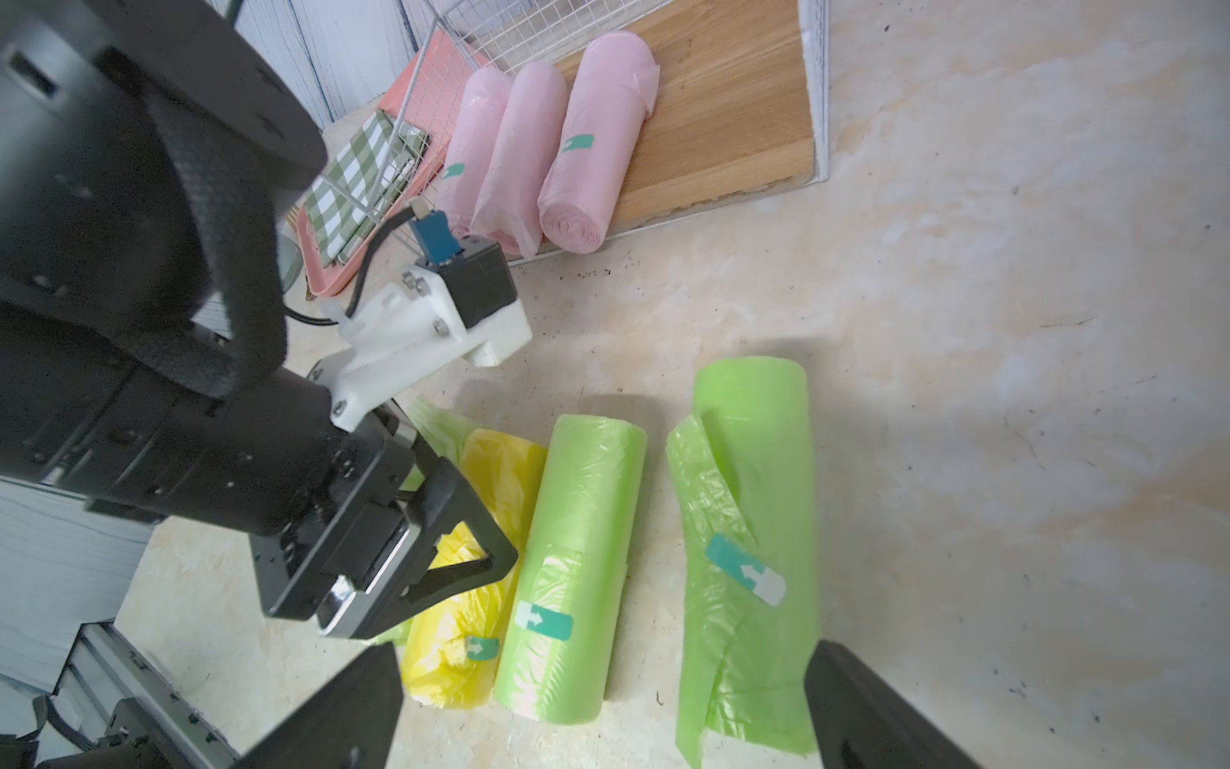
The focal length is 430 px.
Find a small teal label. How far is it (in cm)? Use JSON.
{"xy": [548, 623], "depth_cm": 18.7}
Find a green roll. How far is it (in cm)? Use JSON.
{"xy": [570, 588], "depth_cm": 18.9}
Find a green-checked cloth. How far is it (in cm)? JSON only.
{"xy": [373, 166], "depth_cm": 49.5}
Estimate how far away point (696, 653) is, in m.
0.153
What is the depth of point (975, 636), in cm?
15.3
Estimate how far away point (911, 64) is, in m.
0.226
